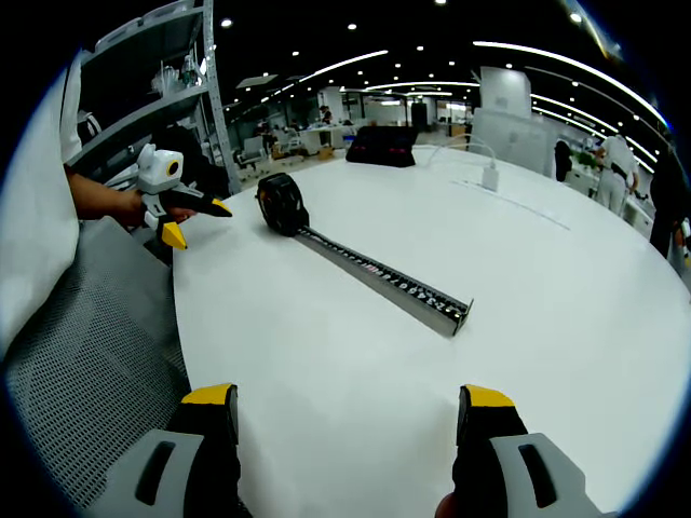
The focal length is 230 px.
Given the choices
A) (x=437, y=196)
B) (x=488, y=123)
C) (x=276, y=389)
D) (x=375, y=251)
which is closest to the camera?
(x=276, y=389)

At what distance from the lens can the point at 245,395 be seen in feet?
0.433

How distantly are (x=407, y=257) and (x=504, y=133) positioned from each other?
106.2 cm

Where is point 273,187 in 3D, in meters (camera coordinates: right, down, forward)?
(-0.101, -0.119, 0.285)

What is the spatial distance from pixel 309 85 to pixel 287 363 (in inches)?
250.30

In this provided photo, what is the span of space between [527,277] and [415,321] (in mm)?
139

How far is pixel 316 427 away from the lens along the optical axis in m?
0.115

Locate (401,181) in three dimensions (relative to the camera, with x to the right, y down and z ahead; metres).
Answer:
(0.116, -0.201, 0.461)

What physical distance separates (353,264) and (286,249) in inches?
4.01

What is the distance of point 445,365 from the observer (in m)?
0.137

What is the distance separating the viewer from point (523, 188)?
1.324 feet

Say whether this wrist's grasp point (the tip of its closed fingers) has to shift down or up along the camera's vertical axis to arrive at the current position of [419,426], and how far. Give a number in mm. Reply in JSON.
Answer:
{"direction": "down", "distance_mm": 28}

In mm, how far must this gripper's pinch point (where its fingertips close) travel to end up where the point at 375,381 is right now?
19

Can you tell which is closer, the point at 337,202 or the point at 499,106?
the point at 337,202

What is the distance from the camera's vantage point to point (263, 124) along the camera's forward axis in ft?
14.807

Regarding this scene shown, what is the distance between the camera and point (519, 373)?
11.7cm

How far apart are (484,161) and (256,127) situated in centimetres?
568.5

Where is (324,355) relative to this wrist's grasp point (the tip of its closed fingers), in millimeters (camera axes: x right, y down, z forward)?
(-21, -4, 30)

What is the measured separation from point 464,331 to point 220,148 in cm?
114.8

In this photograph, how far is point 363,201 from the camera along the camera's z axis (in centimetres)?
38.6

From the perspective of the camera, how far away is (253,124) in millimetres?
4396

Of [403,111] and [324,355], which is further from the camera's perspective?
[403,111]

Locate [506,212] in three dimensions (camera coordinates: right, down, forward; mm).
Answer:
(265, -104, 304)

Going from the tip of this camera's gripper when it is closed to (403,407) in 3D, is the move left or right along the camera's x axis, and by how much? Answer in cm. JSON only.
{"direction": "right", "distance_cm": 3.0}

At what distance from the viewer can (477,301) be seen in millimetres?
176

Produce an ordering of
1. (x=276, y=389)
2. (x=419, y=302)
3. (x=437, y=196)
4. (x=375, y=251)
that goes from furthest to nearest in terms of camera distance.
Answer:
(x=437, y=196), (x=375, y=251), (x=419, y=302), (x=276, y=389)

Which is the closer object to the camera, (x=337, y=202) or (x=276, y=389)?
(x=276, y=389)
